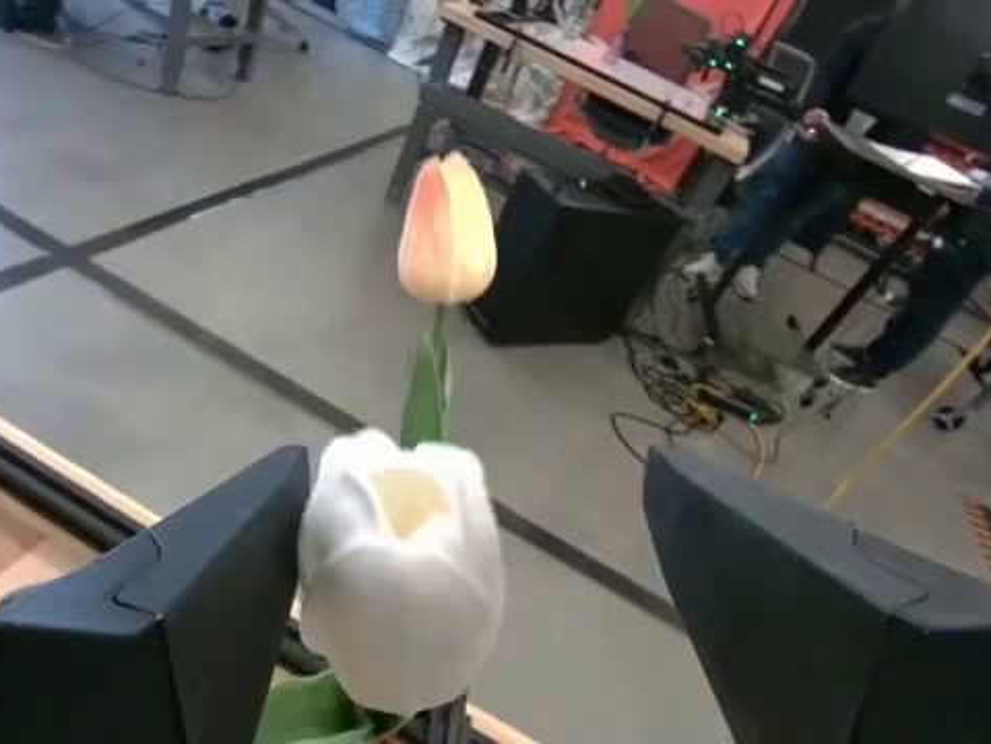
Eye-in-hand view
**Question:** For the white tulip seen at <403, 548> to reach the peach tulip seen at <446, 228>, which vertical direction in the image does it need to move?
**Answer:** up

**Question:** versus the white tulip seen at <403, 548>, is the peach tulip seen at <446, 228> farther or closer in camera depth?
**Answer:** farther

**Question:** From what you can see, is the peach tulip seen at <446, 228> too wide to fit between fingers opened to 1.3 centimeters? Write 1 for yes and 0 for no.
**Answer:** 1

